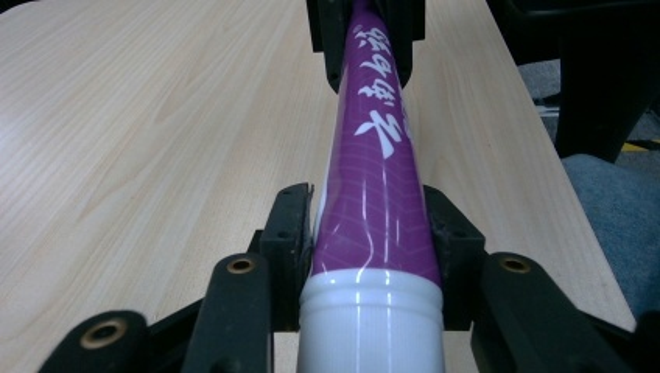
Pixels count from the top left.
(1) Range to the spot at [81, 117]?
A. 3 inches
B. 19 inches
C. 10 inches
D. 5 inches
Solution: C. 10 inches
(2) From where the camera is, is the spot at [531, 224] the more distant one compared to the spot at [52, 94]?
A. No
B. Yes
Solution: A. No
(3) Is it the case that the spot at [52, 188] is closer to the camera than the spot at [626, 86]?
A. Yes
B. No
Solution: A. Yes
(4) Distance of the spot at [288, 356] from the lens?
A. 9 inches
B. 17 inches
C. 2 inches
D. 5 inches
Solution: D. 5 inches
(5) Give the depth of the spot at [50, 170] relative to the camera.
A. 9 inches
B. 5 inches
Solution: A. 9 inches
